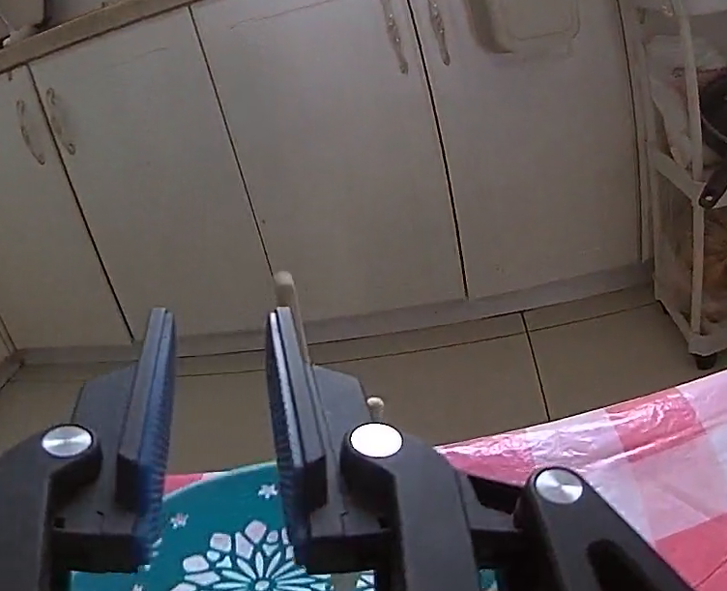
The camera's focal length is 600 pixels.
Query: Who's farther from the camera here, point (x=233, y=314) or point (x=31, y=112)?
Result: point (x=233, y=314)
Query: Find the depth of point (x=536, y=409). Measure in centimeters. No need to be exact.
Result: 98 cm
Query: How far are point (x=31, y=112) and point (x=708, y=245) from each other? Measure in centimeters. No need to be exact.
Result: 127 cm
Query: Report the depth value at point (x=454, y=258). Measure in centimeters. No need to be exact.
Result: 114 cm
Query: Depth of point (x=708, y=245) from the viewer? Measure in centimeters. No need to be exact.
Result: 85 cm
